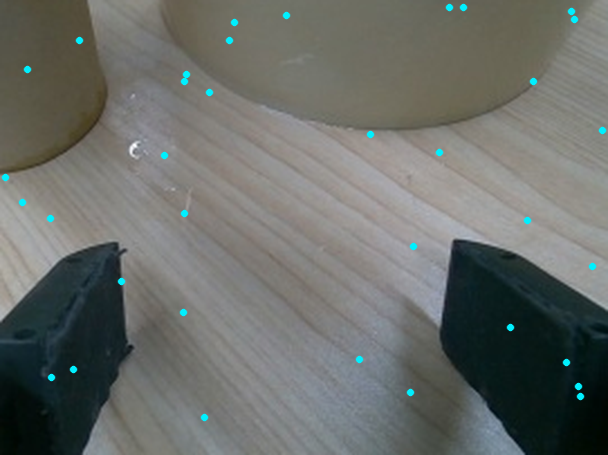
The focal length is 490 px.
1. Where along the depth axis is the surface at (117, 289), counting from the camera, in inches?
3.3 in
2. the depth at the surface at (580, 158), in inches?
5.6 in
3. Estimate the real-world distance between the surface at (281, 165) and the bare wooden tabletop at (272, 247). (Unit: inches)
1.0 in
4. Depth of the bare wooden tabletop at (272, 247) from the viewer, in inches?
4.6 in
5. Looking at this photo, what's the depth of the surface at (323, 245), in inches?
4.7 in
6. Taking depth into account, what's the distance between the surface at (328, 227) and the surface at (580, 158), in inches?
2.9 in
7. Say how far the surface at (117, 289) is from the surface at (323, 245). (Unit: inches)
2.0 in
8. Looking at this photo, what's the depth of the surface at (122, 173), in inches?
4.8 in
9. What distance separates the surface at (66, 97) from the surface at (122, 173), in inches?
0.9 in
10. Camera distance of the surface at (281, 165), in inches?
5.1 in
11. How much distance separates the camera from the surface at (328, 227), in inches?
4.8 in
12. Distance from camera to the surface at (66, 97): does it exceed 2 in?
yes
